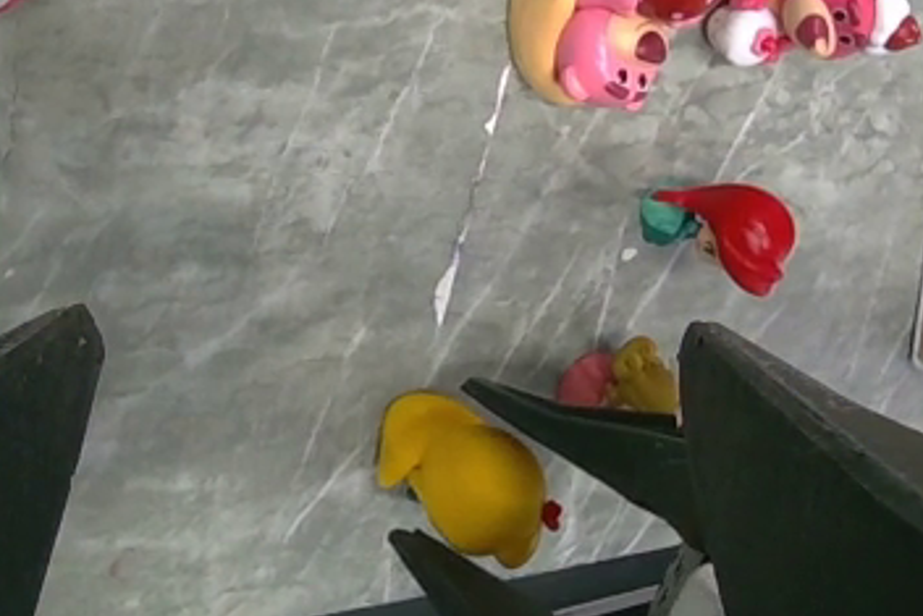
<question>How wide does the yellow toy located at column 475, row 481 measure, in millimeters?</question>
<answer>~33 mm</answer>
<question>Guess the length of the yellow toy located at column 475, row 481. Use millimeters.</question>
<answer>~60 mm</answer>
